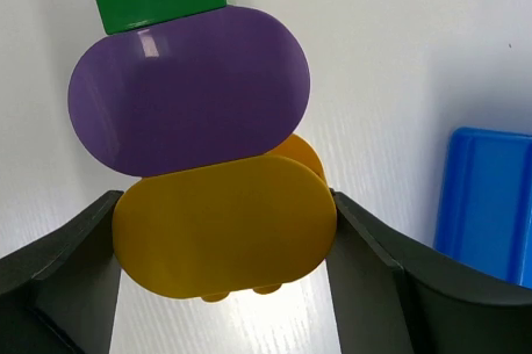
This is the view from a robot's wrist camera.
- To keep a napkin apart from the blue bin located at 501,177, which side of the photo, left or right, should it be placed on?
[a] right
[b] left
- b
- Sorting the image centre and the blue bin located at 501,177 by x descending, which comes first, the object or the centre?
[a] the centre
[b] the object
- b
